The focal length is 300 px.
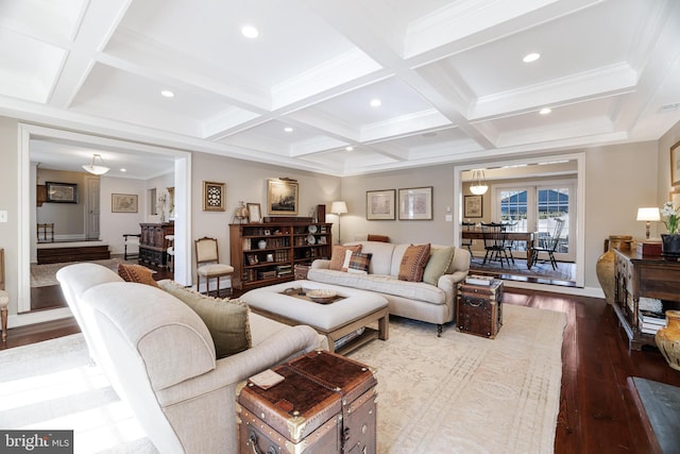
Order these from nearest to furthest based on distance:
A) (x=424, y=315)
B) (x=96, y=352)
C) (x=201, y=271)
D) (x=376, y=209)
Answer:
(x=96, y=352) < (x=424, y=315) < (x=201, y=271) < (x=376, y=209)

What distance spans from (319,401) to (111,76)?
3647mm

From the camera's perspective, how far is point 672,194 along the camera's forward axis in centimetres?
362

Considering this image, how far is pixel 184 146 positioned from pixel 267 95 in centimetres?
207

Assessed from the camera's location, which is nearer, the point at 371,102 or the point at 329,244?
the point at 371,102

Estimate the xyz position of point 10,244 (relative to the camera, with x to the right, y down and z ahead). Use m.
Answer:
(-3.74, 0.19, 3.40)

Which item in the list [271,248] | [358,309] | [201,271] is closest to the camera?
[358,309]

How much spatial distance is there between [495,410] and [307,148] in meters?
4.85

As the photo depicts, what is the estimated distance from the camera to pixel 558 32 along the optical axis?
2.33m

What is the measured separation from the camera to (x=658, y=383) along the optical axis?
2.19 m

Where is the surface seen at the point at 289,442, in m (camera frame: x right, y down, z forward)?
(-0.18, 0.76, 1.06)

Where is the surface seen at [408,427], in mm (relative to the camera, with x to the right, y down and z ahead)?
(398, 1165, 1738)

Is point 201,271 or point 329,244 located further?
point 329,244

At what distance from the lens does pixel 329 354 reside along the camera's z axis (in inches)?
60.9

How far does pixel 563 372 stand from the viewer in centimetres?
237

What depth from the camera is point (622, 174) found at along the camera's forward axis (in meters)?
4.43

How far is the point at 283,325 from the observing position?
81.5 inches

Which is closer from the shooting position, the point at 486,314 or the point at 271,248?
the point at 486,314

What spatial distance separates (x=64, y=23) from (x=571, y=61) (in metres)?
4.14

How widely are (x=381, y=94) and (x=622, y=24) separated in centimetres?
204

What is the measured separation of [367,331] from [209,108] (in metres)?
3.47

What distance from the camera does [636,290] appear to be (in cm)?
274

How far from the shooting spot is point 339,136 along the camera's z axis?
4523 millimetres
